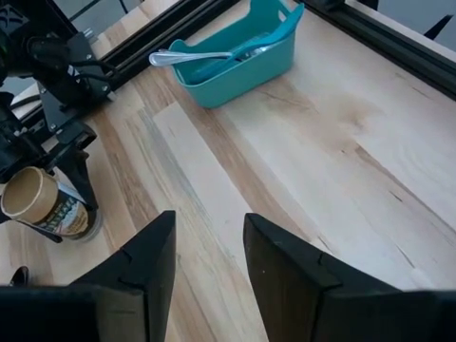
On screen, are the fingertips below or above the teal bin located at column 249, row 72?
Below
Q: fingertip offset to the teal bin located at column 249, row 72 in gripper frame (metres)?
Right by 0.070 meters / up by 0.037 meters / forward by 0.300 meters
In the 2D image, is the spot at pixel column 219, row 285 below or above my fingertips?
Below
